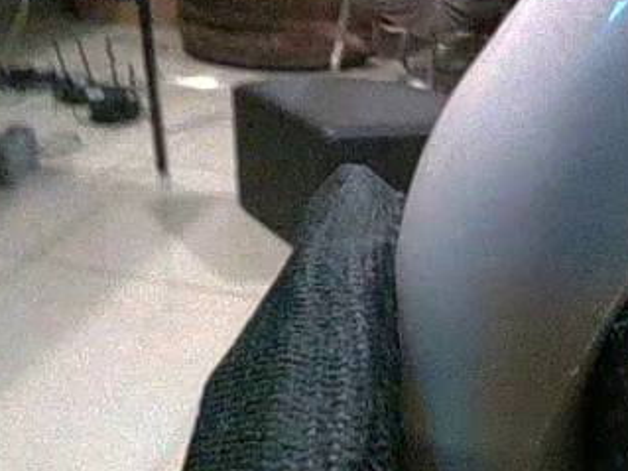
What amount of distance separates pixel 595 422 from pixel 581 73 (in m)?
0.031

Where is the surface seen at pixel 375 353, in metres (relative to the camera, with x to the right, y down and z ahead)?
(0.005, 0.009, 0.065)

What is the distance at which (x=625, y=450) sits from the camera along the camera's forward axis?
6.2 centimetres

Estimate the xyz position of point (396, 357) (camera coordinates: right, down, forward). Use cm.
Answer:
(0.7, 1.0, 6.9)

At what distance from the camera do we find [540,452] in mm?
72

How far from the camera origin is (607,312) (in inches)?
2.54

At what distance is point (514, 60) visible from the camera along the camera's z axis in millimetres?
63

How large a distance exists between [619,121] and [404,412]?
0.107 ft

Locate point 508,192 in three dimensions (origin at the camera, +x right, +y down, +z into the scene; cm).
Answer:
(1.5, -0.3, 6.2)

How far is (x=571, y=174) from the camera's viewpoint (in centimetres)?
6.0

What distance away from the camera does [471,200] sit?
64 mm

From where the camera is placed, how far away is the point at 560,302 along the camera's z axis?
0.208ft

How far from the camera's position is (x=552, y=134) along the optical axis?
6.0 cm

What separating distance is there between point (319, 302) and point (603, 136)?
0.027 metres

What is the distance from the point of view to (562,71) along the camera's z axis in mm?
60
